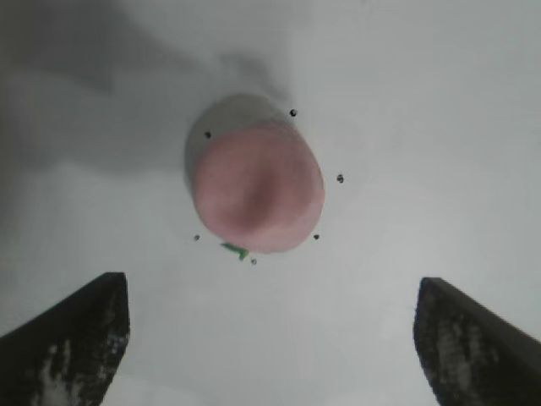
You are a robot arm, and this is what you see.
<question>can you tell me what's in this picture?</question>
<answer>a soft-looking pink roundish object with a bit of green at its edge sits on a pale surface, ringed by small black dots, with two dark gripper fingers at the bottom corners.</answer>
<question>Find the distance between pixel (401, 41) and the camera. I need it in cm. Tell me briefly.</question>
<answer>24.5 centimeters or so.</answer>
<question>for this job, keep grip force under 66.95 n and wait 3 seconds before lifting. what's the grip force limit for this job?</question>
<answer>the grip force should stay under 66.95 n.</answer>
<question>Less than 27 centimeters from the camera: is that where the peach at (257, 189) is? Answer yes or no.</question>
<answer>Yes.</answer>
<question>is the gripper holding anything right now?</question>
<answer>no, the fingers are apart and nothing is between their tips.</answer>
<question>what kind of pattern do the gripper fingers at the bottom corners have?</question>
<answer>they're dark with a mottled, speckled look.</answer>
